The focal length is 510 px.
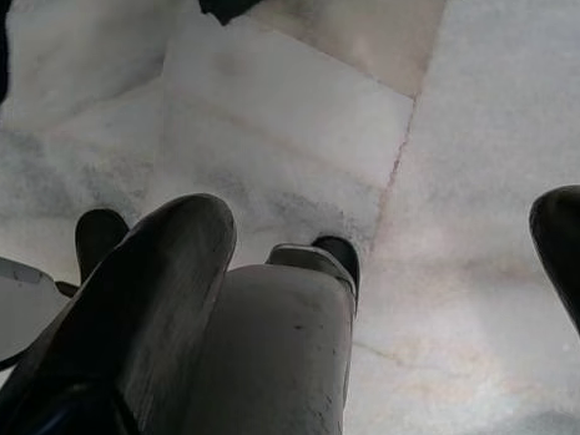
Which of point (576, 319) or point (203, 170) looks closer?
point (576, 319)

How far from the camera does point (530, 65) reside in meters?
0.538

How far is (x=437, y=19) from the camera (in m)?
0.544

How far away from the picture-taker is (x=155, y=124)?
0.574 meters

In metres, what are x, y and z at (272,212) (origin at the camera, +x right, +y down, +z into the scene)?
(-0.018, -0.005, 0.571)

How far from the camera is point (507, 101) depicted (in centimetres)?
54.2

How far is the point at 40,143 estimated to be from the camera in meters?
0.587

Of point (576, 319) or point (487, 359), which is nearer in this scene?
point (576, 319)

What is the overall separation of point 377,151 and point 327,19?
0.154 meters

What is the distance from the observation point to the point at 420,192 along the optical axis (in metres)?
0.557

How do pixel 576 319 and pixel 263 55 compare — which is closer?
pixel 576 319

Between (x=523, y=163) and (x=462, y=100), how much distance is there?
9.8 centimetres

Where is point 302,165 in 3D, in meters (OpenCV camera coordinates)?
(0.015, -0.058, 0.565)

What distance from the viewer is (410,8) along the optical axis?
1.789ft

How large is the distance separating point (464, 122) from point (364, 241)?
0.171 m

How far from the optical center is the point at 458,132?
549 millimetres

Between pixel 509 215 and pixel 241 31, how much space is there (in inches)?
14.16

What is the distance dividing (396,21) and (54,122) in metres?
0.398

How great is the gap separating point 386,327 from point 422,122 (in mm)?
234

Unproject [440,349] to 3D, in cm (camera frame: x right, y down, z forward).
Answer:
(17.5, 15.3, 57.1)

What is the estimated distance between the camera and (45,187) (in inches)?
23.24
